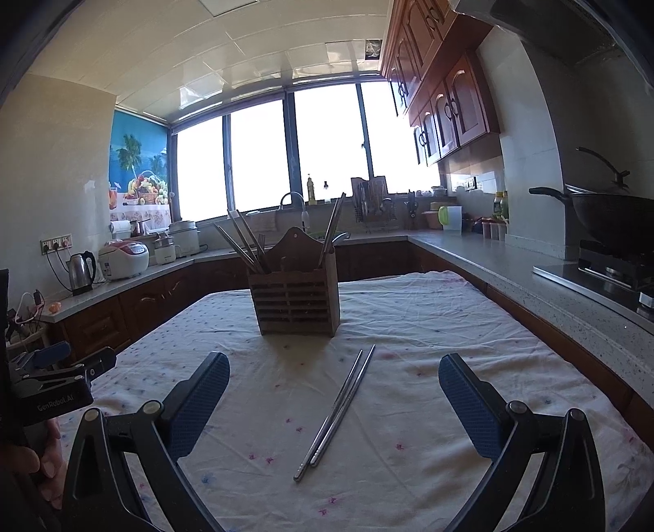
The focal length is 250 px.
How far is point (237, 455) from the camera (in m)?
0.180
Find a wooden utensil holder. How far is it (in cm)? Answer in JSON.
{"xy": [298, 300], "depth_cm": 41.3}
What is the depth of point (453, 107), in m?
0.931
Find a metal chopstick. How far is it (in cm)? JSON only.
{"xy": [348, 381], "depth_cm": 28.8}
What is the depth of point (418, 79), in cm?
100.3
